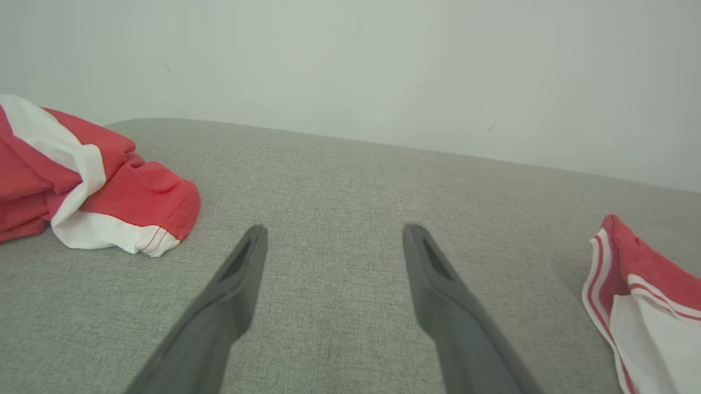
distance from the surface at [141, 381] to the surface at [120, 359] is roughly 149 mm
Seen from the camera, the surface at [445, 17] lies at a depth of 555 mm.
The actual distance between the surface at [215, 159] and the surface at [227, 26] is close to 319 mm.
